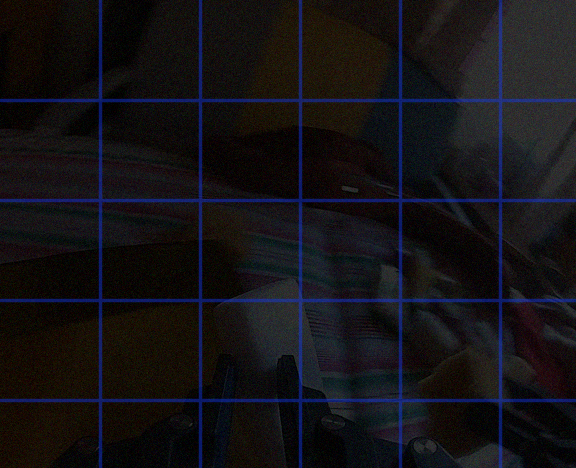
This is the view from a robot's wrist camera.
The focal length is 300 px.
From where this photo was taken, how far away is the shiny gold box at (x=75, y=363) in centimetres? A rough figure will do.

19 centimetres

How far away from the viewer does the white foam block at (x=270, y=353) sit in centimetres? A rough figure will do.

12 centimetres

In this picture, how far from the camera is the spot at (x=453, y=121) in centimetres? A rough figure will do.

100 centimetres

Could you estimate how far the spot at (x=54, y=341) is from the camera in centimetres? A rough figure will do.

19 centimetres

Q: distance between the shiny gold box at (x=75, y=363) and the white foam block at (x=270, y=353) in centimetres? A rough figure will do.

19 centimetres

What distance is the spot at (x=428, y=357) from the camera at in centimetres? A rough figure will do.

34 centimetres

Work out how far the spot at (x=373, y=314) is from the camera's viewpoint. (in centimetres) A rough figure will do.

36 centimetres

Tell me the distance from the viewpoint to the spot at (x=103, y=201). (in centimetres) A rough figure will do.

32 centimetres

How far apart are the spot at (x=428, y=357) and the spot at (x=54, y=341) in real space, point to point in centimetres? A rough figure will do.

42 centimetres

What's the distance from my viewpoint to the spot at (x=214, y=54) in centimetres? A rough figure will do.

78 centimetres

